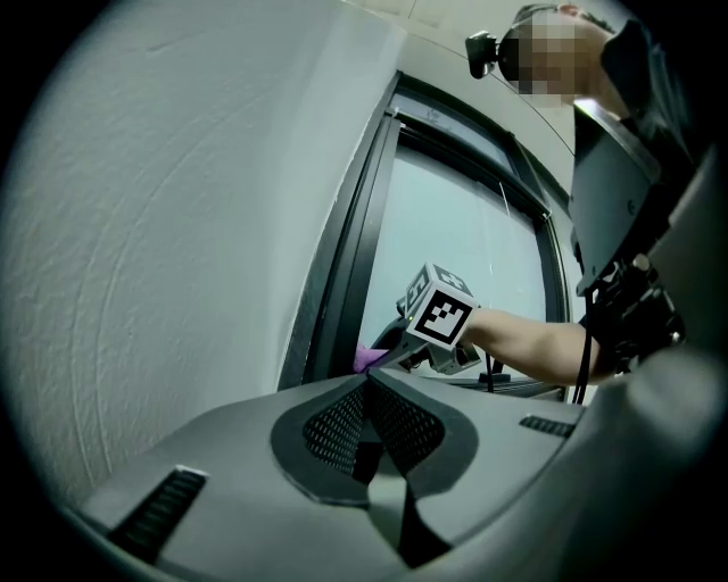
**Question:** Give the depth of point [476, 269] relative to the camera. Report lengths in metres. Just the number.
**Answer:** 0.454

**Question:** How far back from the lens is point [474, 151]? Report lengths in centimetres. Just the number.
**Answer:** 48.1

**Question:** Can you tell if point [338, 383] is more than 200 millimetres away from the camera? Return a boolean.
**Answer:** False

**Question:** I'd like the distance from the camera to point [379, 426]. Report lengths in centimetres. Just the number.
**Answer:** 9.0

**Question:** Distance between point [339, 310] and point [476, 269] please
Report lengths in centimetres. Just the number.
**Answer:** 42.0

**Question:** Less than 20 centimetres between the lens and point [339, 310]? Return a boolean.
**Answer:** False

